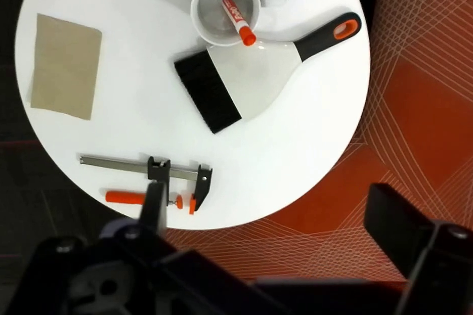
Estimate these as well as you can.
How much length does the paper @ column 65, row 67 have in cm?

about 15.6 centimeters

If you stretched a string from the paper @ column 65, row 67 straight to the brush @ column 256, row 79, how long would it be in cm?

about 31.9 centimeters

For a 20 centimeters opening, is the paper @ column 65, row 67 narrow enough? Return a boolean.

true

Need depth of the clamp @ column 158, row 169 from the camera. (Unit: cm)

about 69.6 centimeters

